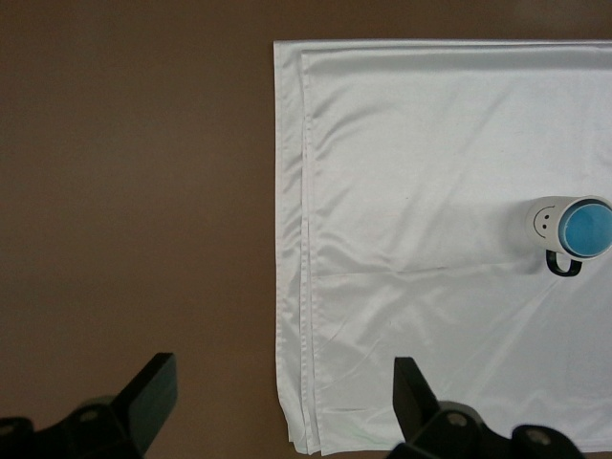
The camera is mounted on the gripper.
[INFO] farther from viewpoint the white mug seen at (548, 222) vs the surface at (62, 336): The surface at (62, 336)
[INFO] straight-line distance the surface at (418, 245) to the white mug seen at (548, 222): 190 mm
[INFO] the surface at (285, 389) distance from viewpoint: 646 mm
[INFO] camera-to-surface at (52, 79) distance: 575 mm
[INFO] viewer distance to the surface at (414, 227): 611 mm
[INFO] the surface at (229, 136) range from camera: 590 mm
